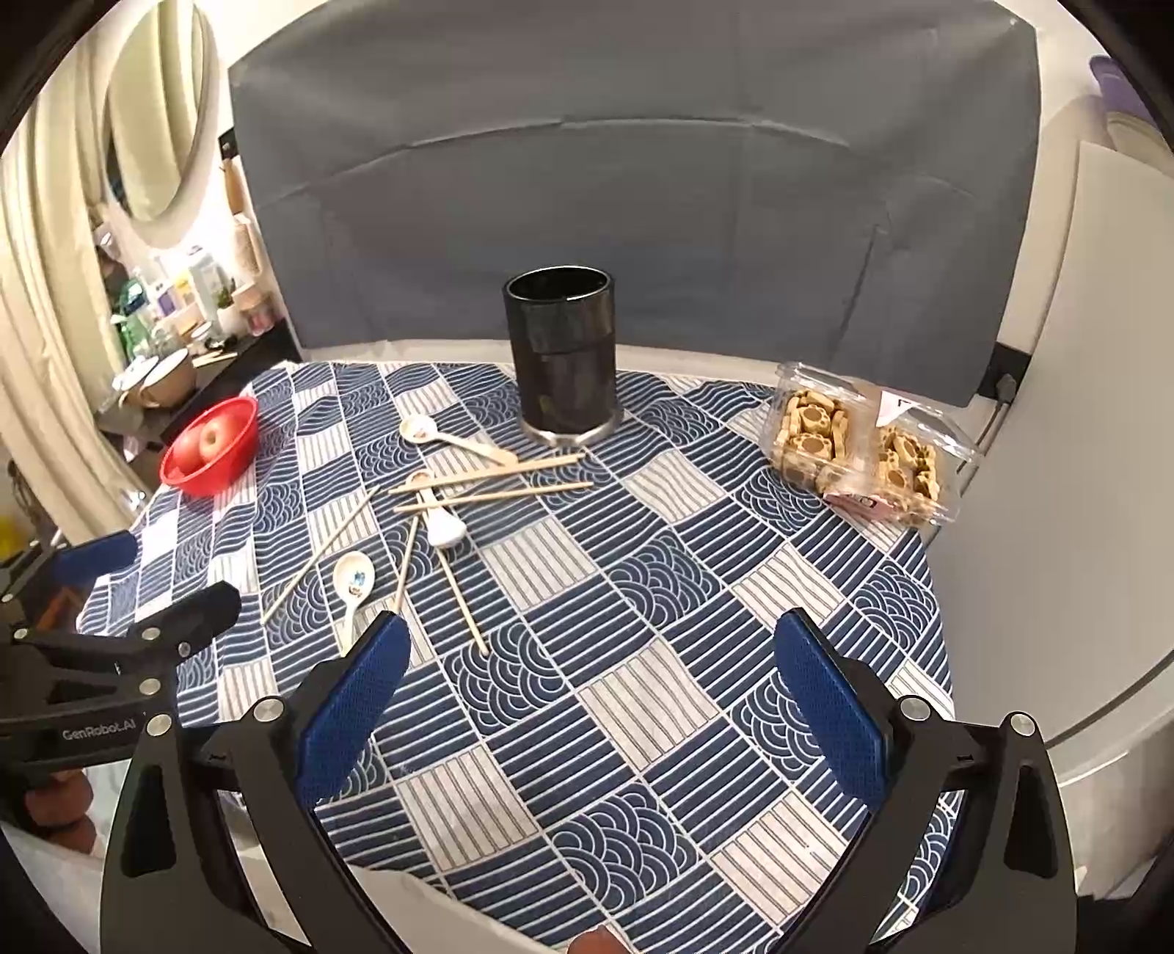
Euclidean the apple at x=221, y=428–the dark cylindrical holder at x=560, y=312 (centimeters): 44.8
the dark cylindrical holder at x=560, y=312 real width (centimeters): 9.7
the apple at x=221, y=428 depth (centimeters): 43.2
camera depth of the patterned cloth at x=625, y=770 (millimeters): 249
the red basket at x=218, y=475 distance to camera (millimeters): 427
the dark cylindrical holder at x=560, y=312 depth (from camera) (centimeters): 36.8
